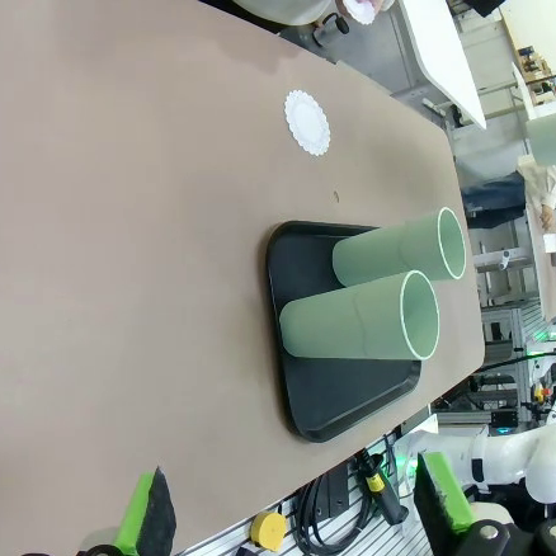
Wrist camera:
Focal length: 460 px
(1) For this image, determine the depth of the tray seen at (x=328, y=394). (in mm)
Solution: Roughly 566 mm.
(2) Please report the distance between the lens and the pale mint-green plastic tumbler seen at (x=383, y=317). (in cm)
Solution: Roughly 40.9 cm.
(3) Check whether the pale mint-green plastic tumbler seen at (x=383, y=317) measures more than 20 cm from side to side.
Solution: No.
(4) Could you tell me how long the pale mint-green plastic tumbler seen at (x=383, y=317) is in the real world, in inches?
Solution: Roughly 6.7 in.
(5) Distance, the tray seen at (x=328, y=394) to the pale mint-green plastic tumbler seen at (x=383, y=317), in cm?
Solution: Roughly 18.9 cm.
